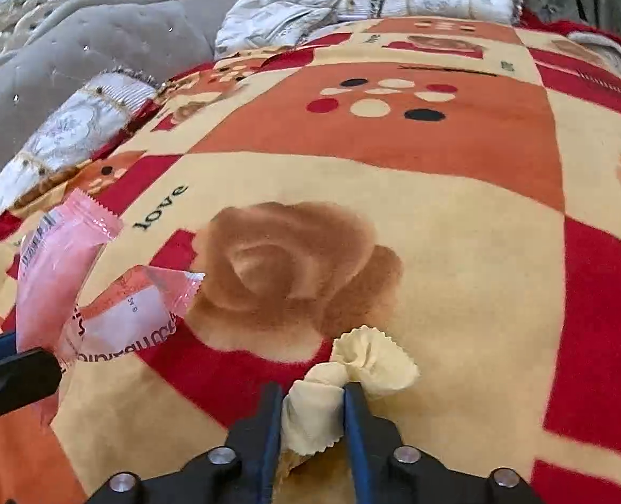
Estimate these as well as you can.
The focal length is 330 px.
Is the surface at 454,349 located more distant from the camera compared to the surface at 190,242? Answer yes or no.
no

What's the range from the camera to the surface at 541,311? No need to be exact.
approx. 0.12 metres

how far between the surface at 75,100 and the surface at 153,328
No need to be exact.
approx. 1.06 metres

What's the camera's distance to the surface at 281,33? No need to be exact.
approx. 1.21 metres

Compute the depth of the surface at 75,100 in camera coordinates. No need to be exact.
approx. 0.76 metres

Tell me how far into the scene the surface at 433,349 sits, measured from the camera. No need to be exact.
approx. 0.12 metres

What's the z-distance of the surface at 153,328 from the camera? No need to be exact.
approx. 0.14 metres

